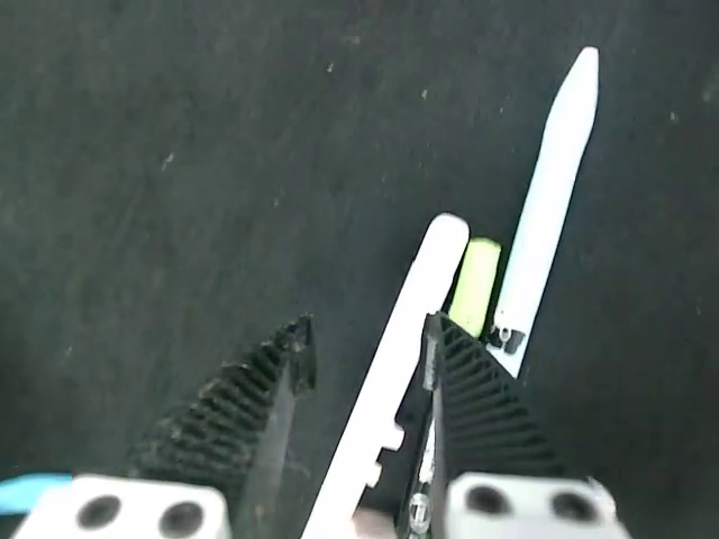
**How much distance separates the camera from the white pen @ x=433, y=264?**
13.8 centimetres

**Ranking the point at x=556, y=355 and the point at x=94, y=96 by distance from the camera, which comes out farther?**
The point at x=556, y=355

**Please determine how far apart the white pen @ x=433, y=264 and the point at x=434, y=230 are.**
1.0 centimetres

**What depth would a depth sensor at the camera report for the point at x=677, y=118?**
13.6 centimetres

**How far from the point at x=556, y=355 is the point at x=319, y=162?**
9.2 centimetres

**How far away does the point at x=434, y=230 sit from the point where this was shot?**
14.1 centimetres

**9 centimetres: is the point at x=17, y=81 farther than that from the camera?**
Yes

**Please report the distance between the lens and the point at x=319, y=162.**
14.1 centimetres

